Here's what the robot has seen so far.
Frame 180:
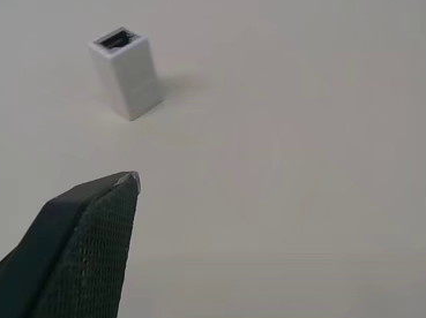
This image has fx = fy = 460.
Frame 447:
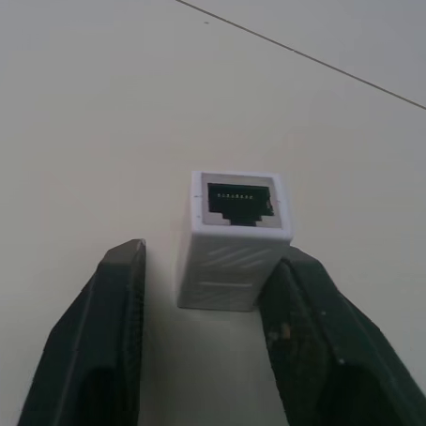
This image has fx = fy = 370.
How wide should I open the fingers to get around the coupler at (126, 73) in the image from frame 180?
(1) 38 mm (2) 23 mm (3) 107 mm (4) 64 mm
(2) 23 mm
